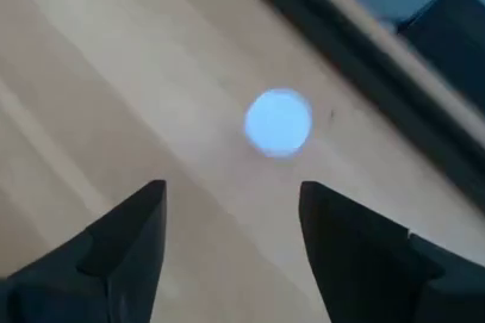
A gripper closing on the small white-capped pinkish bottle needs an opening of about 2.8 cm.
